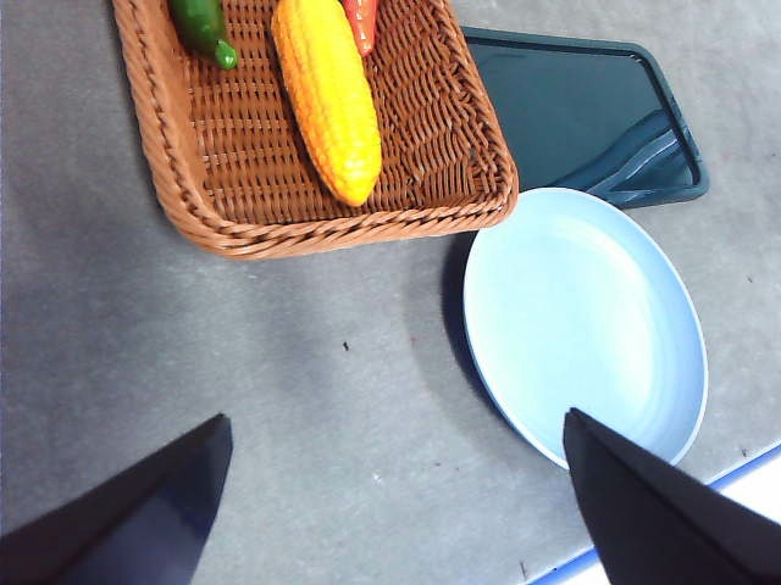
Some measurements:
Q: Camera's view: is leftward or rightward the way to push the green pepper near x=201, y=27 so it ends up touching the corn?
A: Rightward
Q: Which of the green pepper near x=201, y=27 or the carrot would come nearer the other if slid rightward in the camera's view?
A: The green pepper
